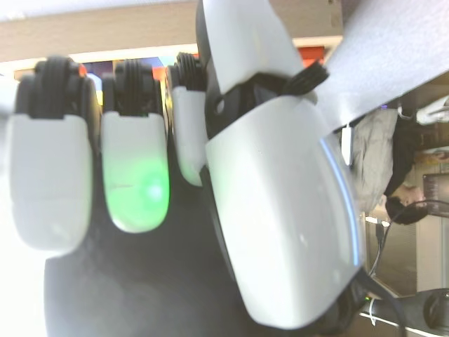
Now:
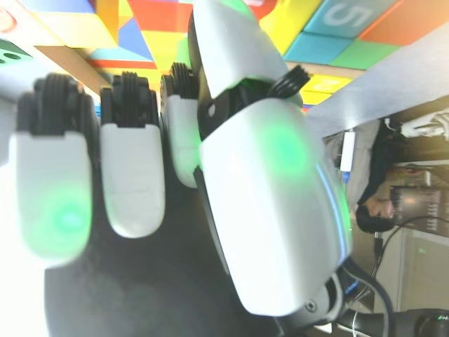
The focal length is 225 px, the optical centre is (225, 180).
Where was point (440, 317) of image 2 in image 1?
[446, 295]
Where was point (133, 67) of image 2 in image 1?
hidden
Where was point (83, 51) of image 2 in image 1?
hidden
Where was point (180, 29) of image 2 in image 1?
hidden
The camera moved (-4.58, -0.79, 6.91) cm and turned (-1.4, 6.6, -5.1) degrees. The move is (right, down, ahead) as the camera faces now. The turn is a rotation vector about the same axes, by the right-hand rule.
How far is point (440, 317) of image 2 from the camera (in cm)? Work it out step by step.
In image 1: (446, 295)
Lens distortion: too large to triangulate
Depth by eye ≈ 41.4 cm
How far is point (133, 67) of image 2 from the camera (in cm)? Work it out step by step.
In image 1: hidden, so can't triangulate
Depth by eye ≈ 23.7 cm
